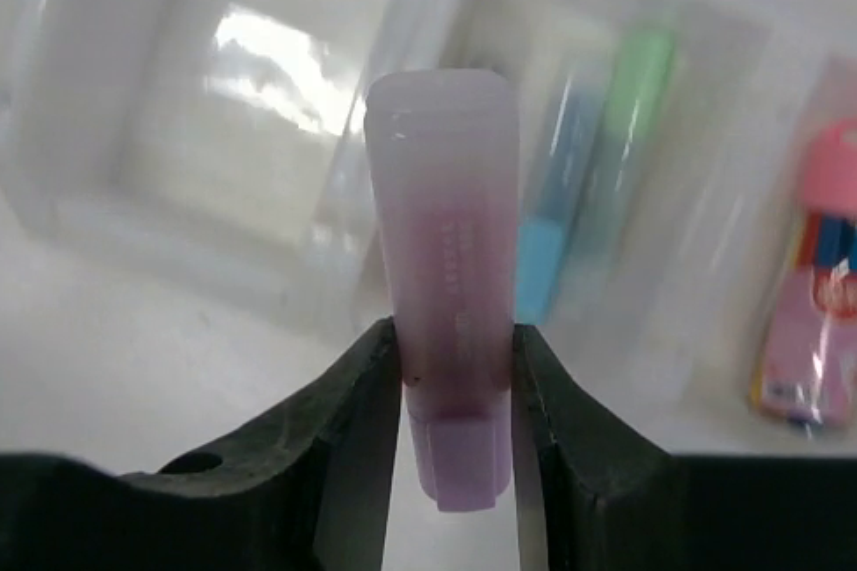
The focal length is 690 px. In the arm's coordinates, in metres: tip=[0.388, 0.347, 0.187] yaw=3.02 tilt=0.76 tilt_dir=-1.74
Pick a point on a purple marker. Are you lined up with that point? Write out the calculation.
Purple marker: pixel (443, 238)
Where the gripper would land if lowered straight down: (455, 338)
Error right in the image ≈ -0.002 m
Error up in the image ≈ 0.023 m
Image right, in the arm's axes = (cos(yaw), sin(yaw)) = (cos(3.02), sin(3.02)) = (-0.993, 0.121)
Image up, in the arm's axes = (-sin(yaw), cos(yaw)) = (-0.121, -0.993)
Move = error right × image right + error up × image up = -0.002 × (-0.993, 0.121) + 0.023 × (-0.121, -0.993) = (-0.001, -0.023) m
Target = tip + move = (0.388, 0.347) + (-0.001, -0.023) = (0.387, 0.324) m
Length of the move = √((-0.001)² + (-0.023)²) = 0.023 m
Lined up (within 0.02 m)? 0.023 ≥ 0.02, so no
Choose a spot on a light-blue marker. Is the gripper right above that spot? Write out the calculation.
Light-blue marker: pixel (545, 211)
Where the gripper would land if lowered straight down: (455, 338)
Error right in the image ≈ 0.038 m
Error up in the image ≈ 0.019 m
Image right, in the arm's axes = (cos(yaw), sin(yaw)) = (cos(3.02), sin(3.02)) = (-0.993, 0.121)
Image up, in the arm's axes = (-sin(yaw), cos(yaw)) = (-0.121, -0.993)
Move = error right × image right + error up × image up = 0.038 × (-0.993, 0.121) + 0.019 × (-0.121, -0.993) = (-0.040, -0.014) m
Target = tip + move = (0.388, 0.347) + (-0.040, -0.014) = (0.348, 0.333) m
Length of the move = √((-0.040)² + (-0.014)²) = 0.042 m
Lined up (within 0.02 m)? 0.042 ≥ 0.02, so no
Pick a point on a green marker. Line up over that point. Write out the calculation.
Green marker: pixel (634, 132)
Where the gripper would land if lowered straight down: (455, 338)
Error right in the image ≈ 0.075 m
Error up in the image ≈ 0.052 m
Image right, in the arm's axes = (cos(yaw), sin(yaw)) = (cos(3.02), sin(3.02)) = (-0.993, 0.121)
Image up, in the arm's axes = (-sin(yaw), cos(yaw)) = (-0.121, -0.993)
Move = error right × image right + error up × image up = 0.075 × (-0.993, 0.121) + 0.052 × (-0.121, -0.993) = (-0.081, -0.043) m
Target = tip + move = (0.388, 0.347) + (-0.081, -0.043) = (0.307, 0.304) m
Length of the move = √((-0.081)² + (-0.043)²) = 0.092 m
Lined up before the move (within 0.02 m)? 0.092 ≥ 0.02, so no
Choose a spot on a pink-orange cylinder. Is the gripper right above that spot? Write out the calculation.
Pink-orange cylinder: pixel (836, 290)
Where the gripper would land if lowered straight down: (455, 338)
Error right in the image ≈ 0.155 m
Error up in the image ≈ -0.013 m (as if seen from straight overhead; perspective puts the point's pixel above the landing spot)
Image right, in the arm's axes = (cos(yaw), sin(yaw)) = (cos(3.02), sin(3.02)) = (-0.993, 0.121)
Image up, in the arm's axes = (-sin(yaw), cos(yaw)) = (-0.121, -0.993)
Move = error right × image right + error up × image up = 0.155 × (-0.993, 0.121) + (-0.013) × (-0.121, -0.993) = (-0.152, 0.032) m
Target = tip + move = (0.388, 0.347) + (-0.152, 0.032) = (0.236, 0.379) m
Length of the move = √((-0.152)² + 0.032²) = 0.155 m
Lined up (within 0.02 m)? 0.155 ≥ 0.02, so no
